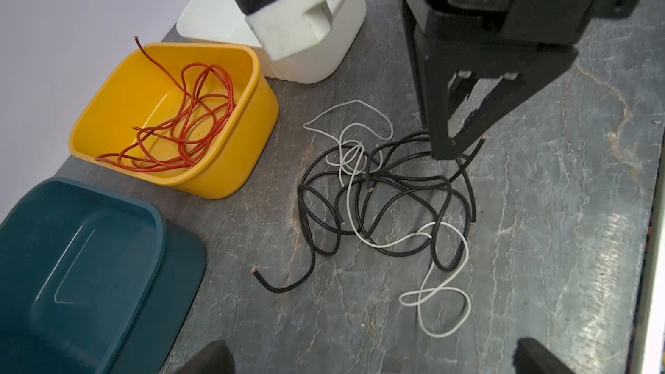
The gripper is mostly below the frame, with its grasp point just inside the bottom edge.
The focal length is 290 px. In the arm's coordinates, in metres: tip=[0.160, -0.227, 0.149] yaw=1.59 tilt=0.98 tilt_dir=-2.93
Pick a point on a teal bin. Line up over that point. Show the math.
Teal bin: at (77, 289)
Spot straight below the gripper: (416, 358)
Gap right in the image: about -0.383 m
Gap up in the image: about 0.068 m
Image right, in the arm's axes = (cos(yaw), sin(yaw)) = (cos(1.59), sin(1.59)) = (-0.019, 1.000)
Image up, in the arm's axes = (-sin(yaw), cos(yaw)) = (-1.000, -0.019)
Move = gap right * image right + gap up * image up = -0.383 * (-0.019, 1.000) + 0.068 * (-1.000, -0.019) = (-0.061, -0.384) m
Goal = tip + move = (0.160, -0.227) + (-0.061, -0.384) = (0.099, -0.611) m
Length of the move = sqrt((-0.061)^2 + (-0.384)^2) = 0.389 m
Lined up before moving (within 0.02 m)? 0.389 >= 0.02, so no
